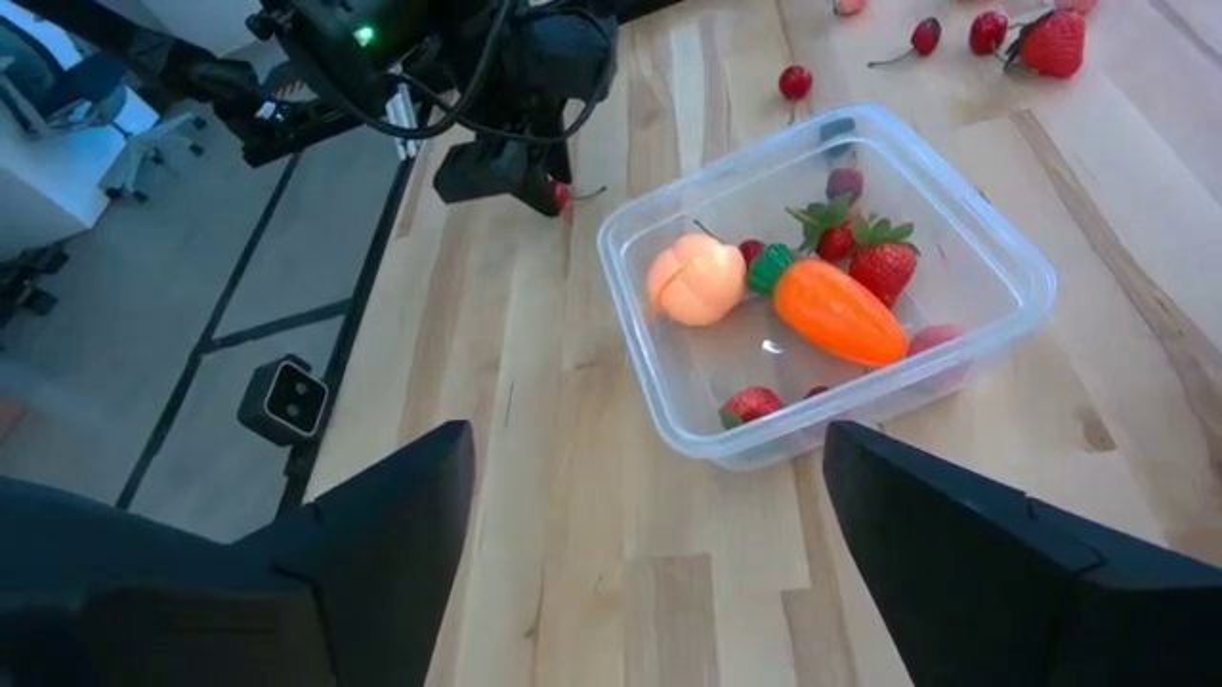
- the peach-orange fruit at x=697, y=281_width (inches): 2.1
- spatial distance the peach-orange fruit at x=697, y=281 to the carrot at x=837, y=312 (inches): 2.9
